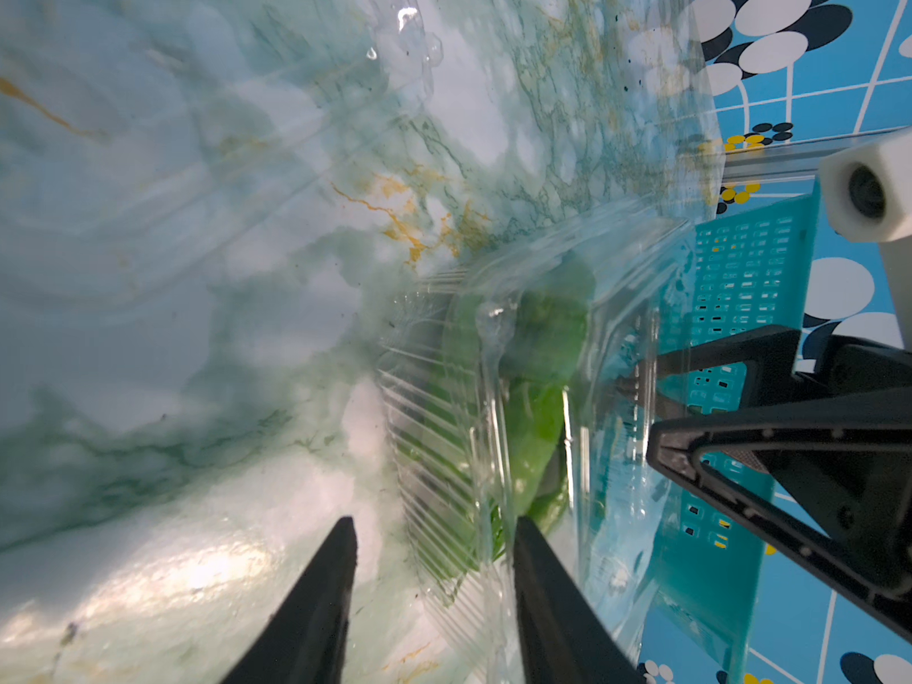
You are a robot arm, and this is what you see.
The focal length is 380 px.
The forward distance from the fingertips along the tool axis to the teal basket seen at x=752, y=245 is 23.8 centimetres.
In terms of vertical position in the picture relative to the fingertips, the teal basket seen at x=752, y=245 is further up.
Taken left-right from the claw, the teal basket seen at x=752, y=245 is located 26.2 centimetres to the right.
